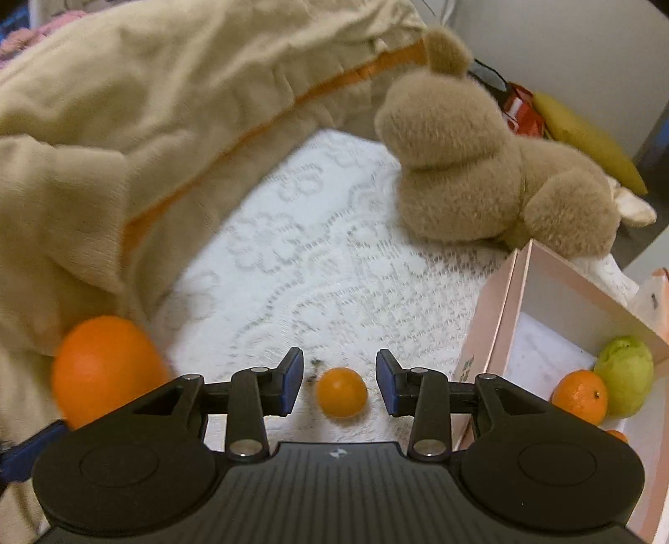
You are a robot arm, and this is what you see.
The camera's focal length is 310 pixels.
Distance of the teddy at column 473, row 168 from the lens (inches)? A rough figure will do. 7
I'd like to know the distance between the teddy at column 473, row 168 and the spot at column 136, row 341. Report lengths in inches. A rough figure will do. 9
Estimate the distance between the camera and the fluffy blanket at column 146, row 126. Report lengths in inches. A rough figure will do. 6
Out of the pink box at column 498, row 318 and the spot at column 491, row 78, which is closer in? pink box at column 498, row 318
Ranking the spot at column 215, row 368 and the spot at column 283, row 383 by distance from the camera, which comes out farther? spot at column 215, row 368
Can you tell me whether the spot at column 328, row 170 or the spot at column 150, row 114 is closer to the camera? spot at column 150, row 114
